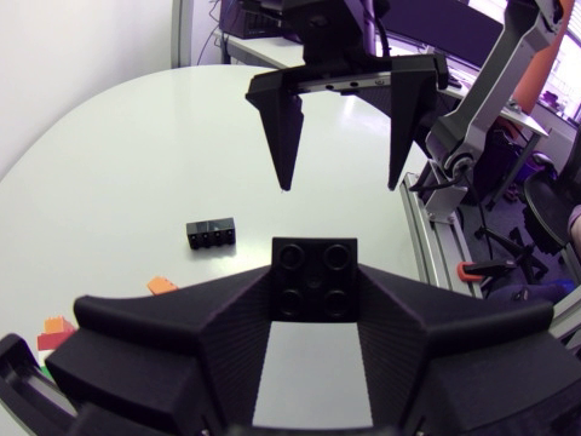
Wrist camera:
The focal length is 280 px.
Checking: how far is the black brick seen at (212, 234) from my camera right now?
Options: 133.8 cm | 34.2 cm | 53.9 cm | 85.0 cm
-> 34.2 cm
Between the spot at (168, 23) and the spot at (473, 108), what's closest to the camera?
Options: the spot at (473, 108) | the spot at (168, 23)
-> the spot at (473, 108)
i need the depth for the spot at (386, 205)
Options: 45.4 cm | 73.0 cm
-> 45.4 cm
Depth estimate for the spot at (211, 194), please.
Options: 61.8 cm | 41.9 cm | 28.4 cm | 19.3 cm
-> 41.9 cm
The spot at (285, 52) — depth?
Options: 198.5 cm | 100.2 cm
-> 100.2 cm
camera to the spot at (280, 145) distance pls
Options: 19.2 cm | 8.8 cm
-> 19.2 cm
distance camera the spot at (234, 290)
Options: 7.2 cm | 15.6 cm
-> 7.2 cm
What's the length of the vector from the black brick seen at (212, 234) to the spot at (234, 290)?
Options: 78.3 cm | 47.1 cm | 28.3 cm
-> 28.3 cm
